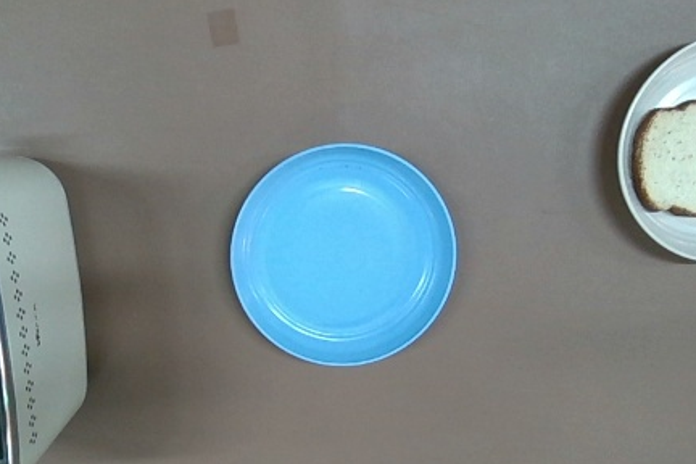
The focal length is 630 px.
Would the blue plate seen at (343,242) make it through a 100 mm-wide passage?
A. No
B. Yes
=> A
